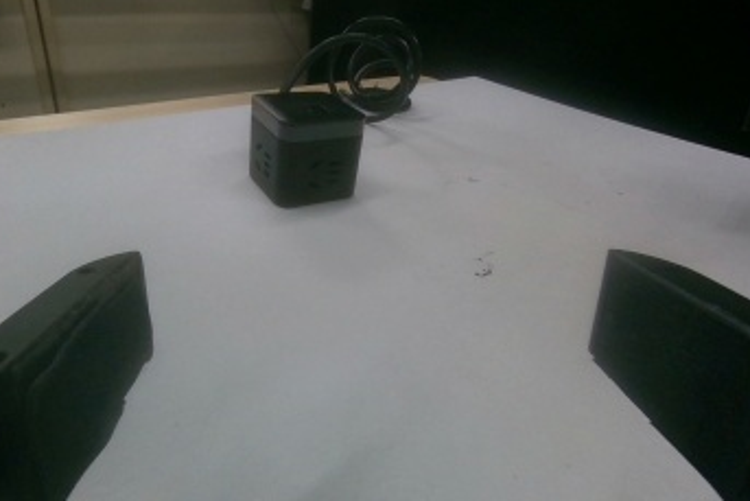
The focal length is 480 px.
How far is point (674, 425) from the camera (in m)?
0.075
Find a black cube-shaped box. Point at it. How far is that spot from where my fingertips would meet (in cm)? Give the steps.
Where the fingertips would meet: at (364, 270), depth ~ 11.4 cm
Black cube-shaped box: at (305, 134), depth ~ 28.1 cm
Forward = object depth - fingertip depth = 28.1 - 11.4 = 16.7 cm
Right of the fingertips ~ -2.1 cm
Down from the fingertips ~ -6.9 cm
Distance = sqrt(forward**2 + right**2 + down**2) = sqrt(16.7**2 + (-2.1)**2 + (-6.9)**2) = 18.2 cm
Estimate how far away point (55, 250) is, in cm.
24.2
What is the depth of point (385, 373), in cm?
19.8
